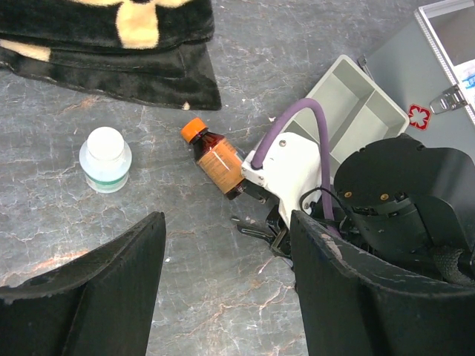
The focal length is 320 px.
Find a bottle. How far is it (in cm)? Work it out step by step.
Pixel: (217, 159)
Edge pixels: (187, 123), (242, 186)
Span in pixels = sqrt((242 - 187)^2 + (186 - 123)^2) = 84 px
True span: about 9.3 cm
Depth = focal length * true span / span in pixels = 320 * 9.3 / 84 = 35.4 cm
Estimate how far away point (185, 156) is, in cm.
38.6
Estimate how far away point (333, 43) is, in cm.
50.6
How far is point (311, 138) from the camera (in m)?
0.43
